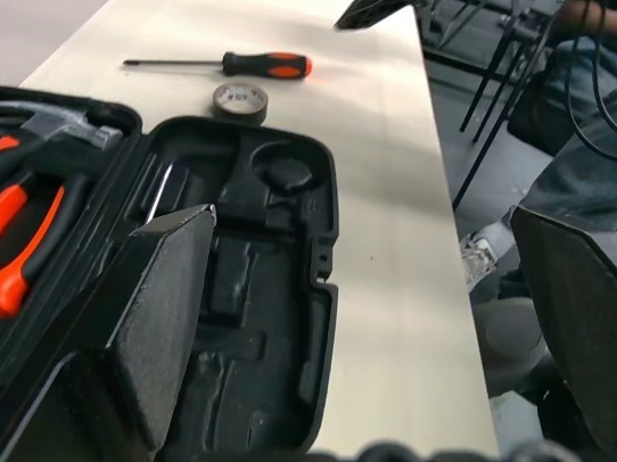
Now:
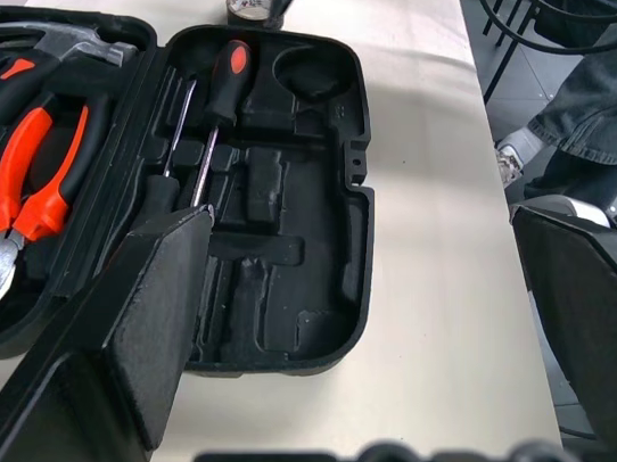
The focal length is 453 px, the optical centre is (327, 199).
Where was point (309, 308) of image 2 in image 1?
[263, 408]
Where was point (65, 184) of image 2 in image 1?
[28, 264]
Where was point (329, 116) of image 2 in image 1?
[300, 210]
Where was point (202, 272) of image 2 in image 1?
on the gripper
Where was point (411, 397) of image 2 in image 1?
out of view
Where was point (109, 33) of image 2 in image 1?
[97, 117]
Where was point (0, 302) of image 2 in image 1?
out of view
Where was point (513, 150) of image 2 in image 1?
[488, 243]
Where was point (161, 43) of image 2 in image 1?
[145, 130]
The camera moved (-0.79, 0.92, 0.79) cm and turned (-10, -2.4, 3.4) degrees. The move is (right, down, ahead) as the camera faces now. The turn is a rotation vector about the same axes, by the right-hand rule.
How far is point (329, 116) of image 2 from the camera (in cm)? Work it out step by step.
In image 1: (300, 210)
Lens distortion: small
Without the rotation = (300, 210) rotated by (10, 2.4, -3.4) degrees = (317, 132)
Parallax in y = 132 − 116 = 16 px
Pixels from centre = 132 − 199 = -67 px
Depth = (focal length × move down − pixels from centre × move ahead) / parallax = (453 × 0.92 − (-67) × 0.79) / 16 = (416.76 − (-52.93)) / 16 = 469.69 / 16 = 29.4 cm
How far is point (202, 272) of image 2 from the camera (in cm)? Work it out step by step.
In image 1: it moves with the camera, so can't triangulate
Depth by eye ≈ 9.7 cm
